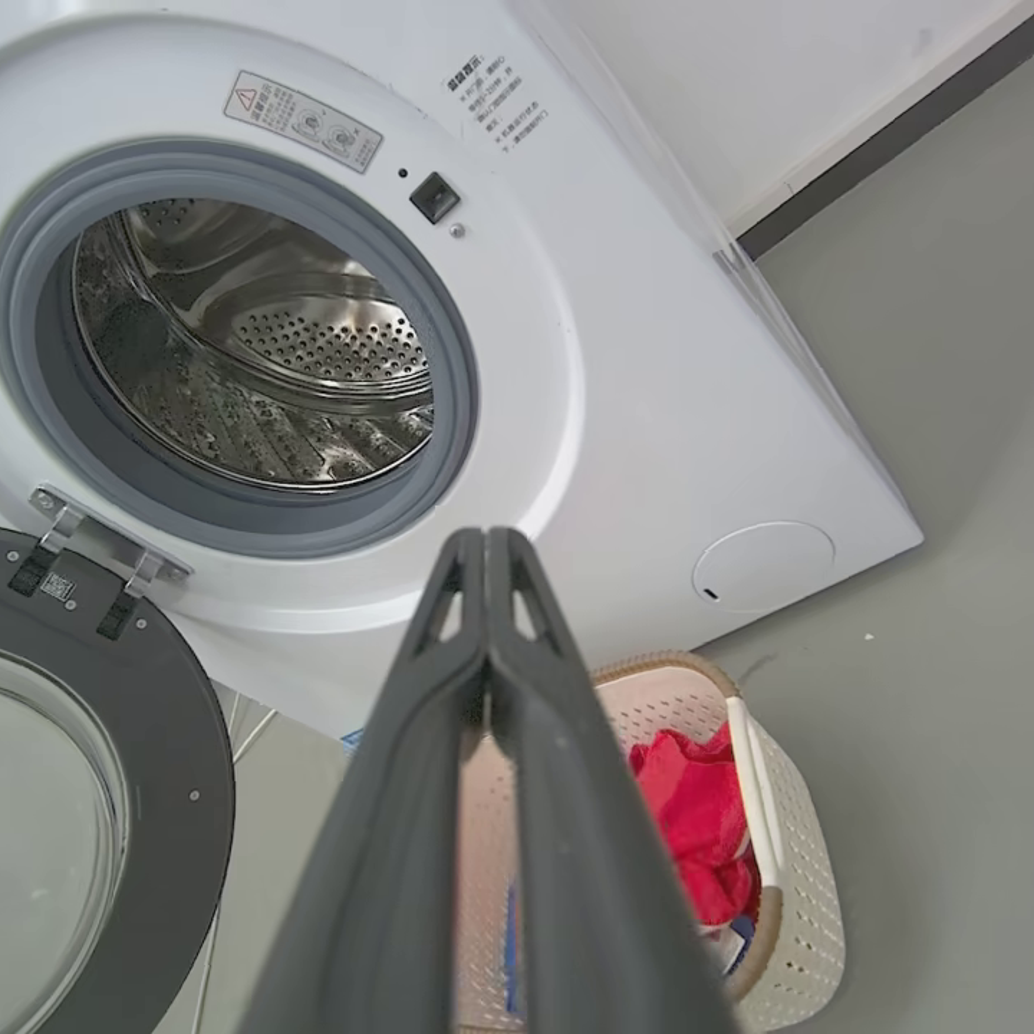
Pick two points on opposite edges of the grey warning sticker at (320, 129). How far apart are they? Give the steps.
Physical size ≈ 8.1 cm
Endpoints: (232, 90), (375, 153)
Size in pixels = √((375 − 232)² + (153 − 90)²) = 156 px
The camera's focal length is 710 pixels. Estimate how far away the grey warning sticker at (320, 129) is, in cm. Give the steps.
Depth = focal length × physical size / size in pixels = 710 × 8.1 / 156 = 36.9 cm
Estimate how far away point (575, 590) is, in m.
0.611
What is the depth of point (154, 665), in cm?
60.5
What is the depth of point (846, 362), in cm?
77.9
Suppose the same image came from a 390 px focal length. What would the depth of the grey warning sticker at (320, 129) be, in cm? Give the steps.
Depth = focal length × physical size / size in pixels = 390 × 8.1 / 156 = 20.2 cm
